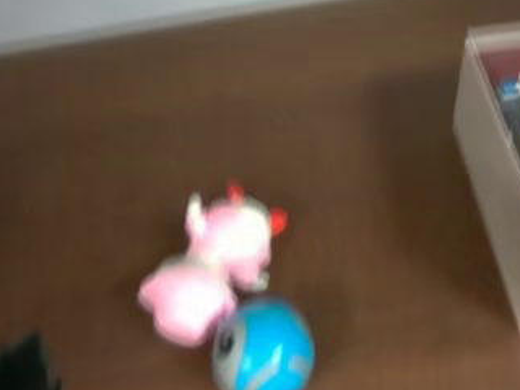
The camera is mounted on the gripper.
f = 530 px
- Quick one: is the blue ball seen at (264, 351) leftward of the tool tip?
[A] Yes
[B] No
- [A]
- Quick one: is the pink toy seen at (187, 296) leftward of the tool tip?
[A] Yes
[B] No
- [A]
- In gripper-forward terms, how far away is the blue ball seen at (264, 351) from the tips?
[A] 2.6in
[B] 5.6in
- [B]
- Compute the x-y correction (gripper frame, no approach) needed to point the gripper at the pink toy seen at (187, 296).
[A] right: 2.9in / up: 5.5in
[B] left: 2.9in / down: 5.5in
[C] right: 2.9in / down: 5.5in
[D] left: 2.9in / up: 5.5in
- [B]
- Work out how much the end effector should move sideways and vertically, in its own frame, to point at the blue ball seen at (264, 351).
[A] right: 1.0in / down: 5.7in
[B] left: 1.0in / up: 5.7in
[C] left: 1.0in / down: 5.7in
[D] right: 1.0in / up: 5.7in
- [C]
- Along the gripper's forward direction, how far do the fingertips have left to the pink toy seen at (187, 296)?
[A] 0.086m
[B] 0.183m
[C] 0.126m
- [B]
